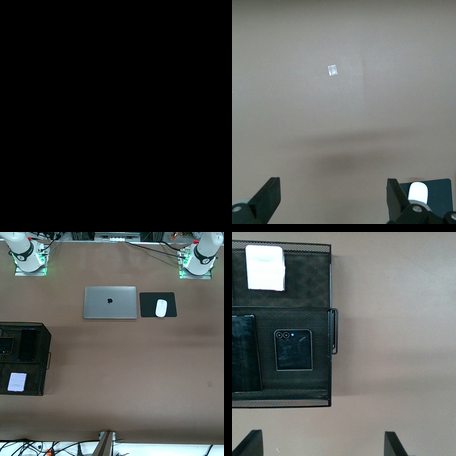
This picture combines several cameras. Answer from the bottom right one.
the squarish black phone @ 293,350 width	0.07 m
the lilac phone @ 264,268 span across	0.08 m
